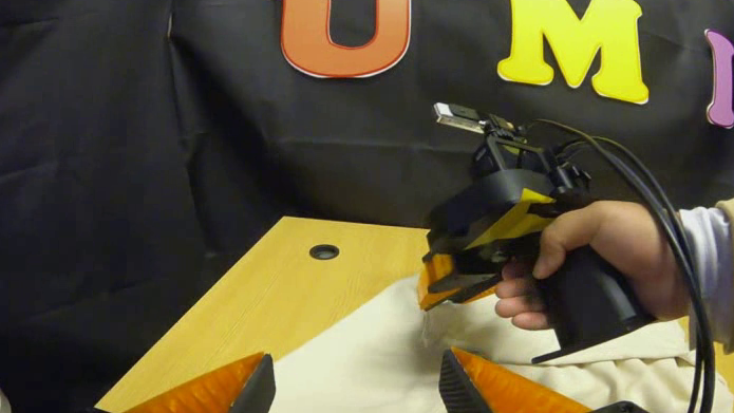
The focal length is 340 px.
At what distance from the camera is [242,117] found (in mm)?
668

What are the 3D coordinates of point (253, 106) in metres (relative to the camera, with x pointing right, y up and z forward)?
(-0.234, 0.241, 0.652)

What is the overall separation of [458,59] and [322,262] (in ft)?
1.60

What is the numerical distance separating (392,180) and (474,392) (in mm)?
581

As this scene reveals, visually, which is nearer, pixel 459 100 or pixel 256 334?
pixel 256 334

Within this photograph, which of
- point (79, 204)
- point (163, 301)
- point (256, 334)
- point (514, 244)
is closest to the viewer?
point (514, 244)

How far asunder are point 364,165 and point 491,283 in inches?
18.06

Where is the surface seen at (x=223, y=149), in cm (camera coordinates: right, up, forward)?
(-33.0, 15.3, 72.2)

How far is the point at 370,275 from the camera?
1.731ft

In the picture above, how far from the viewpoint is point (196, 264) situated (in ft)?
2.62

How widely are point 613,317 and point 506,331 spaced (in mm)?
241

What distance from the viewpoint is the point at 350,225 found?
2.348ft

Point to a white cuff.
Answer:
[712, 271]

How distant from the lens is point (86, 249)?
0.57 m

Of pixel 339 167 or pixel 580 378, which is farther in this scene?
pixel 339 167

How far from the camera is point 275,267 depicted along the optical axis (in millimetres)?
552

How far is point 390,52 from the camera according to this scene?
58.3cm

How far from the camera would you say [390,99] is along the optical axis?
2.018 ft
